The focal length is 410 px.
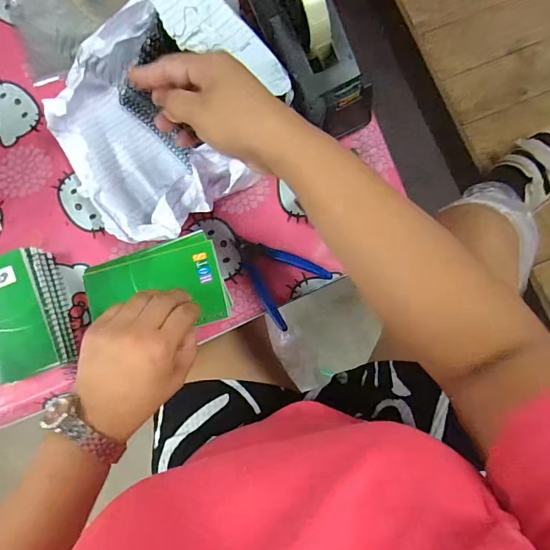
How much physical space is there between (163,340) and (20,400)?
0.906 feet

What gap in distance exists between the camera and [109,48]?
1.487 ft

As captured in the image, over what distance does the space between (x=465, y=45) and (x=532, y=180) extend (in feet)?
1.094

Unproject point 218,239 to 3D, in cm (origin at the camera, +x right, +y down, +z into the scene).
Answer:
(-6.7, -4.2, 49.1)

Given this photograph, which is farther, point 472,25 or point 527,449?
point 472,25

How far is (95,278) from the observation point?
409mm

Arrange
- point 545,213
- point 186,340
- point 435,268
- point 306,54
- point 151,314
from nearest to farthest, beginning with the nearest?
point 435,268 → point 151,314 → point 186,340 → point 306,54 → point 545,213

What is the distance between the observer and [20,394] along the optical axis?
18.81 inches

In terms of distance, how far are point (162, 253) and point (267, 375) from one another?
24.9cm

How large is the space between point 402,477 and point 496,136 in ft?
2.710

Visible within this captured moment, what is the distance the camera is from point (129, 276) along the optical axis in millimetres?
411

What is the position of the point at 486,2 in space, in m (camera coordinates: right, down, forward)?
(0.438, -0.564, 0.855)

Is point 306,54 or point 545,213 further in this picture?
point 545,213

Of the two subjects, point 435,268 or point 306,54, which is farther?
point 306,54

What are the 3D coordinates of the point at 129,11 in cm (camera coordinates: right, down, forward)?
(-16.0, -28.9, 45.2)

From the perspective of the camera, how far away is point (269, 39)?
0.438m

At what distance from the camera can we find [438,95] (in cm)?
86.2

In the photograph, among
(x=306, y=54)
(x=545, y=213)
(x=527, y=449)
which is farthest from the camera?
(x=545, y=213)

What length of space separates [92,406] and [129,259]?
0.511 ft

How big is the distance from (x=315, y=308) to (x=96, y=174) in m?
0.768

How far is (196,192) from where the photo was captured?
0.435 meters

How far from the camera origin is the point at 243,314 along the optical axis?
481 millimetres

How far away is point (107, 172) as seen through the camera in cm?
49.1
